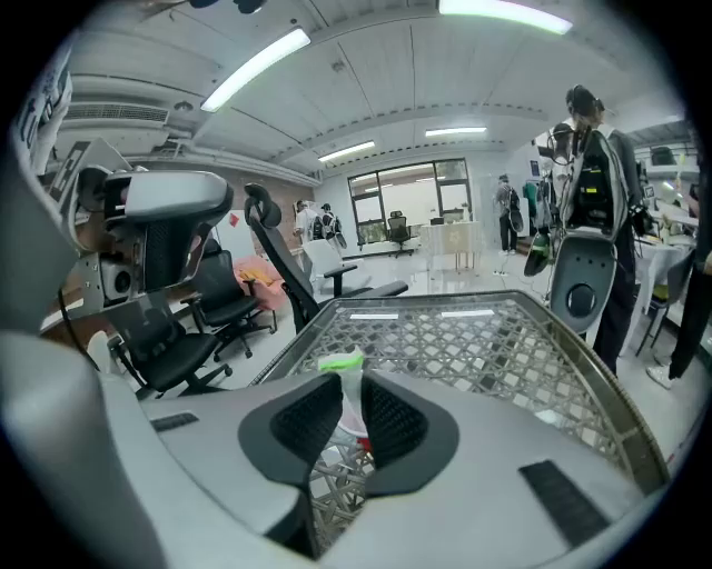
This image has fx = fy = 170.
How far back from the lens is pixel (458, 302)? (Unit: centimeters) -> 39.1 cm
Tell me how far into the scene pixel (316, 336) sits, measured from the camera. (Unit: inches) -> 15.1 in
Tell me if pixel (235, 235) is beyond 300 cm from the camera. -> no
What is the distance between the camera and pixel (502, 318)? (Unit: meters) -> 0.296 m
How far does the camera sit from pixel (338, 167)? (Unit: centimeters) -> 388.9 cm
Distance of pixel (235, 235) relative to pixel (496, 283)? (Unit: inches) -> 128.8 in
